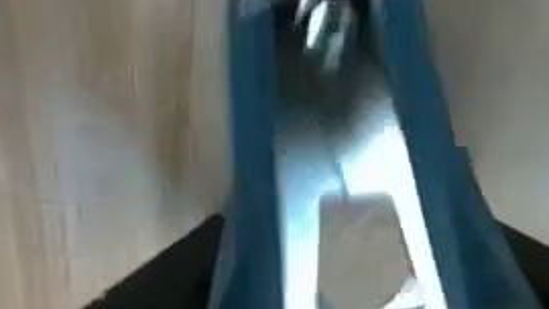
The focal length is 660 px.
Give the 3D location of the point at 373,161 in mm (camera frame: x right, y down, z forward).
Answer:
(13, 1, 86)

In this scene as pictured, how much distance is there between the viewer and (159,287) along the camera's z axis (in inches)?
3.08

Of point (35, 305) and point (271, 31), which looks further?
point (35, 305)

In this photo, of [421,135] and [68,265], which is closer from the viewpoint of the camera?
[421,135]

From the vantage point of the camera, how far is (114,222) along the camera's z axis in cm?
10.6

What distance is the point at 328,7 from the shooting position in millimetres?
78

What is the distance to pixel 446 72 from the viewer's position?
97 millimetres

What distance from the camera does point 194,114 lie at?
9.3 cm

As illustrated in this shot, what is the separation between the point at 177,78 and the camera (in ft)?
0.290

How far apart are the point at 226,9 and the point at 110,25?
0.57 inches

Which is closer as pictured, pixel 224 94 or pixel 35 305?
pixel 224 94

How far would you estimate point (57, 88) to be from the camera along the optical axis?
0.283 feet

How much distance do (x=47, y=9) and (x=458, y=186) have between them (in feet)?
0.173

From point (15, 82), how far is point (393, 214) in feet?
0.171

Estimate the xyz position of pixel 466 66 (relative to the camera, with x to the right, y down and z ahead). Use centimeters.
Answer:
(2.9, -1.3, 9.7)

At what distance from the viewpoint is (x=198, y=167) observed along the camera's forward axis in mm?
101

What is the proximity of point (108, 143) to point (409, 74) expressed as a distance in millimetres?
43

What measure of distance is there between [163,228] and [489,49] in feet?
0.191

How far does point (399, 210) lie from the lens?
0.088 meters

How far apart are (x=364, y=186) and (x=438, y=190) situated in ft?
0.038

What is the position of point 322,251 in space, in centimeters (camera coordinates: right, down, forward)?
(0.7, 1.3, 9.0)
